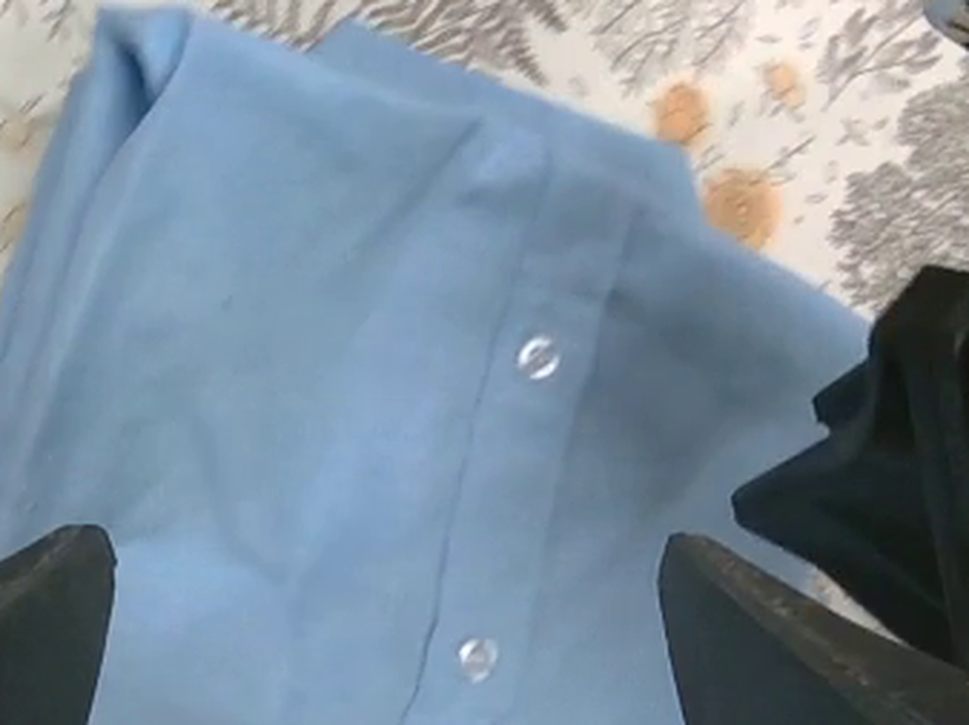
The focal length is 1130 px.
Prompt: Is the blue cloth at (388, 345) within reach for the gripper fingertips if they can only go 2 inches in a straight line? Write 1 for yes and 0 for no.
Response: 0

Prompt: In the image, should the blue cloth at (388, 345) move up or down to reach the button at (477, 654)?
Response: down

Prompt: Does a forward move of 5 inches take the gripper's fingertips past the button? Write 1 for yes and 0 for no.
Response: 1

